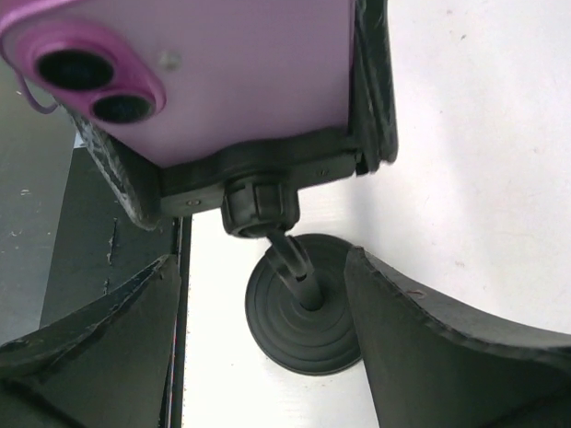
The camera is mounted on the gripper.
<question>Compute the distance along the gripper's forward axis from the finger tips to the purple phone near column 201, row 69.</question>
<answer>9 millimeters</answer>
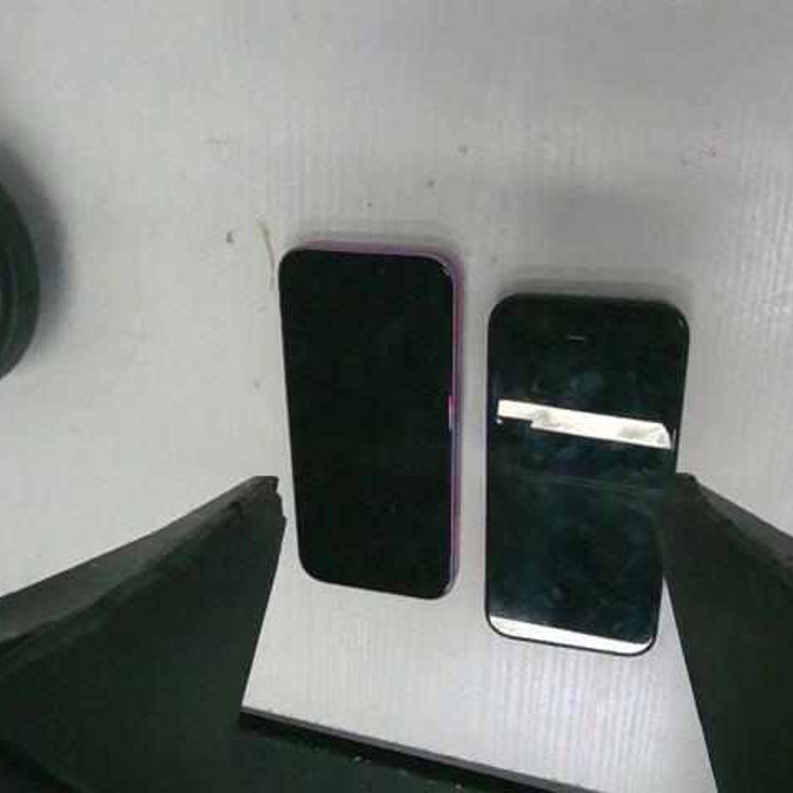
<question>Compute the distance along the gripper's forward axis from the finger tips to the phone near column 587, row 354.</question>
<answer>95 millimeters</answer>
